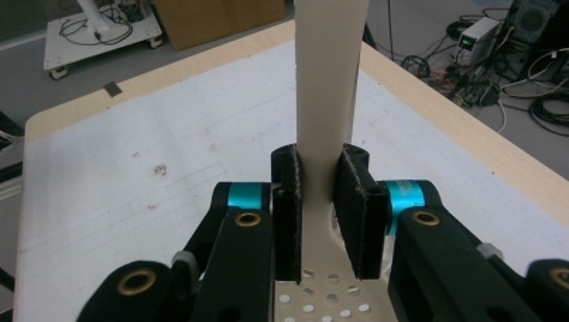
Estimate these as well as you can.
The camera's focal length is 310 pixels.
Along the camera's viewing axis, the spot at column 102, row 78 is sixty-eight inches out.
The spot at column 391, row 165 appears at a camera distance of fourteen inches.
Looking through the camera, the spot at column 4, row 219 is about forty-six inches away.
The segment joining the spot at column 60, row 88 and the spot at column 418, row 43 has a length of seventy-nine inches.
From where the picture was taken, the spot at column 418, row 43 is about sixty-six inches away.
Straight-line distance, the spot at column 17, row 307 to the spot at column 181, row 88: fourteen inches.
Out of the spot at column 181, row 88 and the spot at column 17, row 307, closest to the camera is the spot at column 17, row 307.
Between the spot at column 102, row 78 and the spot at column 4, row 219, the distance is thirty-five inches.
